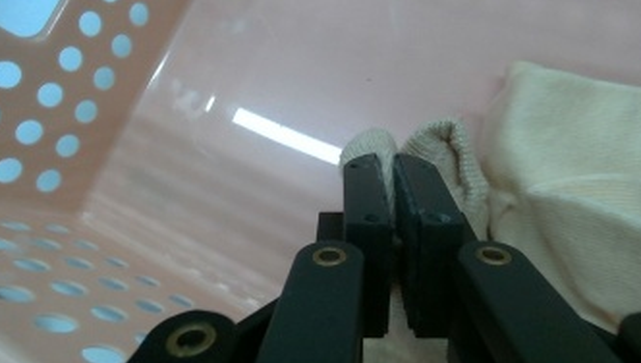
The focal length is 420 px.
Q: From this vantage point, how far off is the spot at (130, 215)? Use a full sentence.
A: The distance between the lens and the spot at (130, 215) is 181 mm.
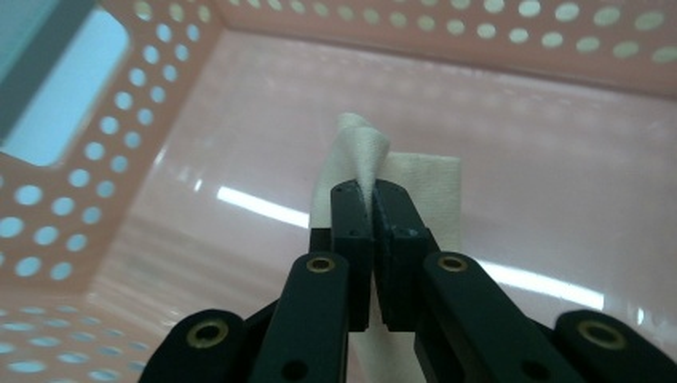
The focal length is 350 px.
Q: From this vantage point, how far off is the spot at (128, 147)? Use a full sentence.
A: The distance between the lens and the spot at (128, 147) is 189 mm.
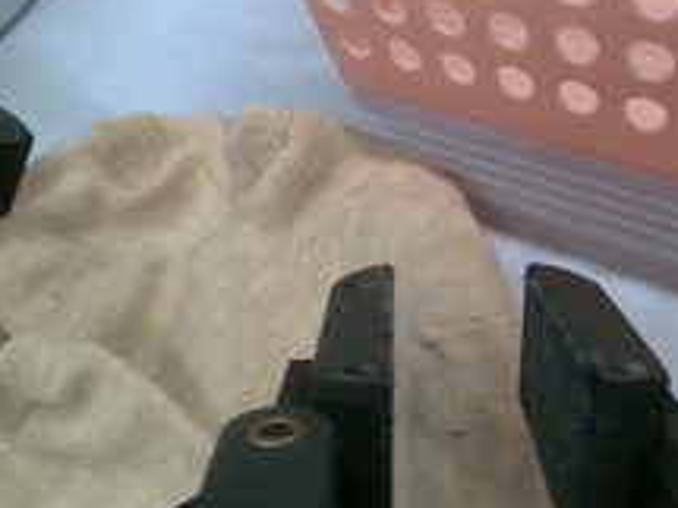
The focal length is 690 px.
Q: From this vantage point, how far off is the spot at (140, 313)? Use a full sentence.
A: The distance between the lens and the spot at (140, 313) is 174 mm.
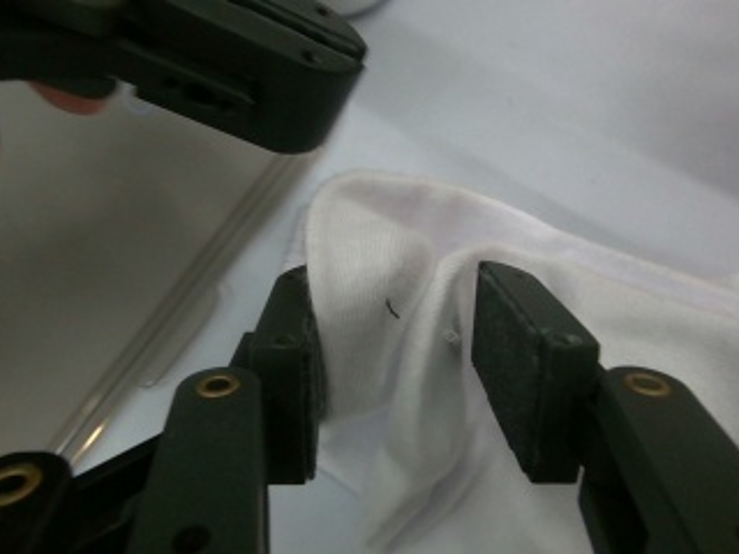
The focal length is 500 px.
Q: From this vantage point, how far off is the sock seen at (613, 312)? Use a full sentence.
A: The distance between the lens and the sock seen at (613, 312) is 113 mm.
